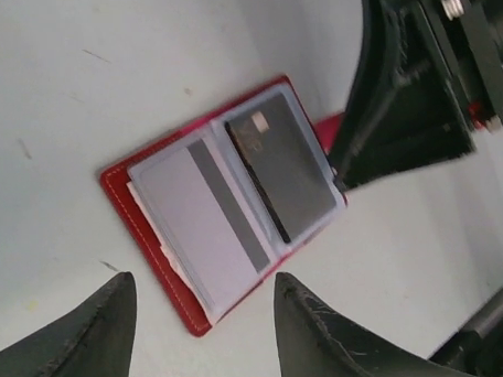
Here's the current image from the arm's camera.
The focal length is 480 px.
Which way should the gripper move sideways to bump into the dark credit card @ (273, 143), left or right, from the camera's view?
right
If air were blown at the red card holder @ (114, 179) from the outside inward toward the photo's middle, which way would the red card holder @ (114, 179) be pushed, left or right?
right
